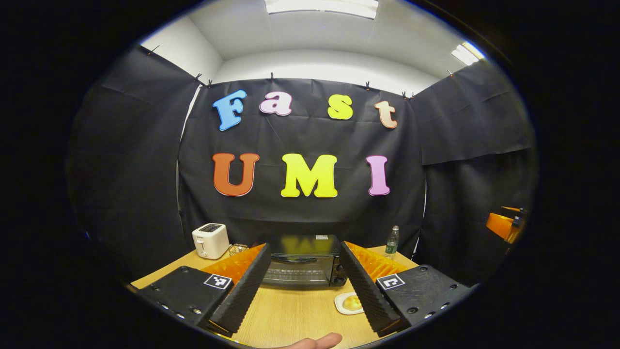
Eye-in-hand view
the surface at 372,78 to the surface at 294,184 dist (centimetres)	121.0
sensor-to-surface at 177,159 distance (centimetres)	72.8
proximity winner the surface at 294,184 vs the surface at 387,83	surface at 294,184
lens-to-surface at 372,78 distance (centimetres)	98.3
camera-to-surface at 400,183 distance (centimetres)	86.7
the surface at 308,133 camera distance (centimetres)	88.5
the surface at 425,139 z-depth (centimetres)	83.7
